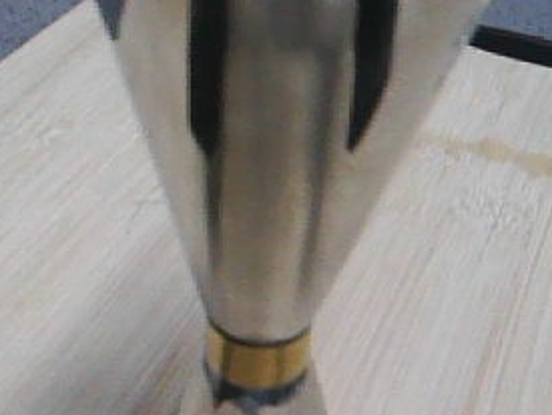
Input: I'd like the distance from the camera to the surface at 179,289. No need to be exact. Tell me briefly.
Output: Maybe 223 mm.
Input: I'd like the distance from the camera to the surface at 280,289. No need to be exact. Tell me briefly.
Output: Maybe 117 mm.
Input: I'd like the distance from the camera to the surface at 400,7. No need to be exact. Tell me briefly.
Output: Maybe 87 mm.
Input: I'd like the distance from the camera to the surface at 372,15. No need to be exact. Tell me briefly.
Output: Maybe 86 mm.
